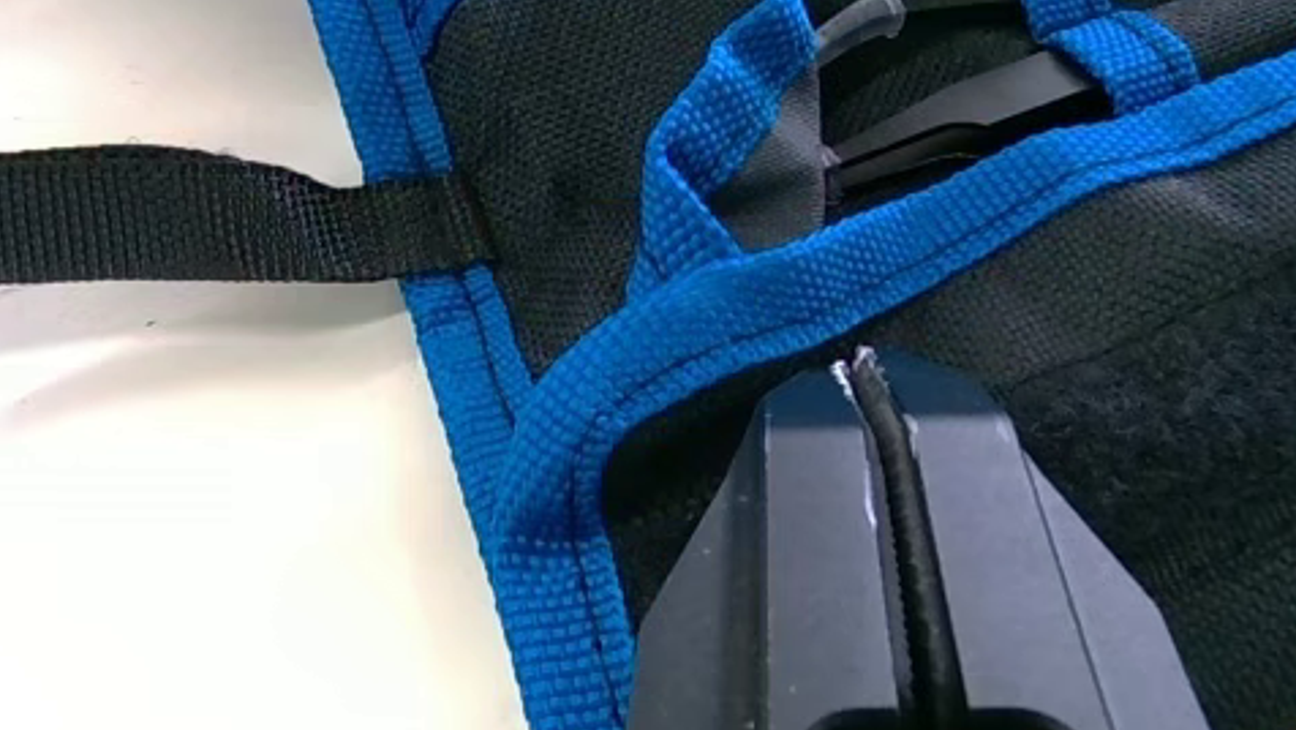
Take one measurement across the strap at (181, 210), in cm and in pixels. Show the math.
Actual span ≈ 1.5 cm
Edges: (181, 147), (183, 278)
Span in pixels = √((183 − 181)² + (278 − 147)²) = 131 px
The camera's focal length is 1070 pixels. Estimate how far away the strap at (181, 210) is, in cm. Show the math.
Distance = focal length × actual span ÷ span in pixels = 1070 × 1.5 ÷ 131 = 12.3 cm
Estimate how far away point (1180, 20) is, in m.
0.131
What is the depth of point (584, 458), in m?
0.099
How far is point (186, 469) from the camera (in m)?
0.120
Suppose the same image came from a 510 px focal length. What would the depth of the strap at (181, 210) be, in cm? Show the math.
Distance = focal length × actual span ÷ span in pixels = 510 × 1.5 ÷ 131 = 5.8 cm
